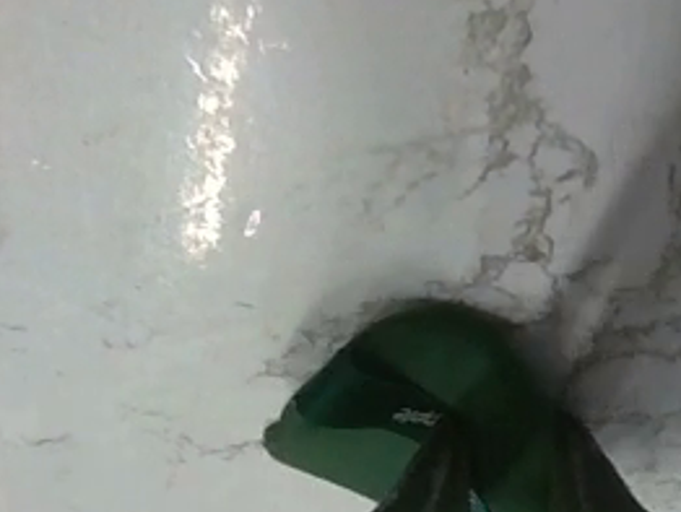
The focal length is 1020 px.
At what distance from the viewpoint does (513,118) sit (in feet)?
0.350

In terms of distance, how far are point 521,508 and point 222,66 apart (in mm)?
73

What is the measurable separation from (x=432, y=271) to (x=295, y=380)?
39 millimetres

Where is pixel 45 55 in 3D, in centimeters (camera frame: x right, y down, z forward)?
(-3.3, -2.3, 12.6)

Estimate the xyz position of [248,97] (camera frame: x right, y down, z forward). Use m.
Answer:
(-0.010, -0.018, 0.119)

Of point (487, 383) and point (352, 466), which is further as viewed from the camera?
point (352, 466)

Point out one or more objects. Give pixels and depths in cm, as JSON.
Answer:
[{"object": "tilted disc", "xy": [380, 414], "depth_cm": 14.0}]

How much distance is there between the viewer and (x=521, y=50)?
100mm

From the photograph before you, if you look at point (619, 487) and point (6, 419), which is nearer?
point (619, 487)

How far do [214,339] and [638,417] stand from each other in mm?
64

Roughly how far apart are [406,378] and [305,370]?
0.024 meters

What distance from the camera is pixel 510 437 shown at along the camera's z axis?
0.445ft

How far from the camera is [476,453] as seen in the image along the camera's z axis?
0.138 meters

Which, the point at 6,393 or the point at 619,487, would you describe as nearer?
the point at 619,487

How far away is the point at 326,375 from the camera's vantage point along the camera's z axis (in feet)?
0.468

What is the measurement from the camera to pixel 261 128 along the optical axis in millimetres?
121

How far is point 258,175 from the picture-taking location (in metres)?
0.128

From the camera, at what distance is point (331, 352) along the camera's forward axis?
0.149m
